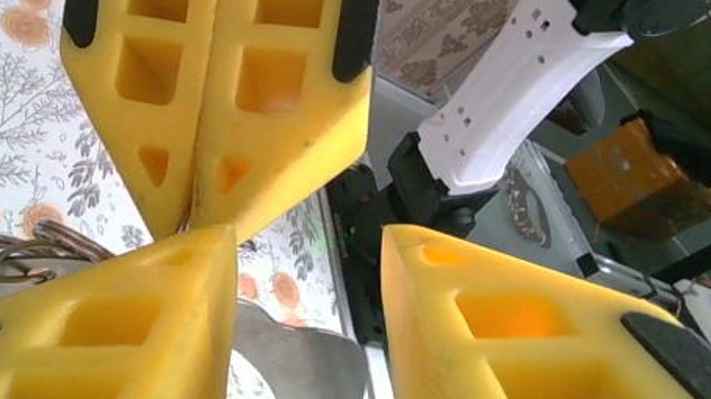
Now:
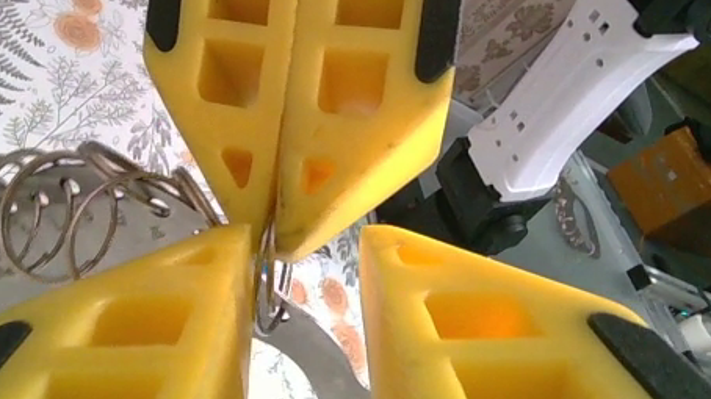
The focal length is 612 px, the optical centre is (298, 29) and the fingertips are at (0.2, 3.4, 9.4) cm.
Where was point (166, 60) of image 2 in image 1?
[83, 56]
